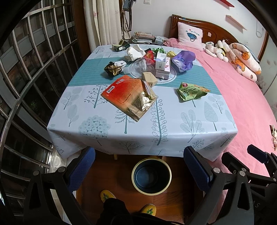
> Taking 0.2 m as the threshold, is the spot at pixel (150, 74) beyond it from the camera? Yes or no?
yes
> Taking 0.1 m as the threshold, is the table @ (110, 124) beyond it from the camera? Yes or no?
yes
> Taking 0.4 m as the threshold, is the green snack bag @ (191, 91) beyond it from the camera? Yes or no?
no
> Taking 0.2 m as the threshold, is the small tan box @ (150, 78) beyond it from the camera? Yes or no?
yes
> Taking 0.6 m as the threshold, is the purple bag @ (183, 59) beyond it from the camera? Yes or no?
no
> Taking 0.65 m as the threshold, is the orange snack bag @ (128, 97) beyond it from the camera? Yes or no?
no
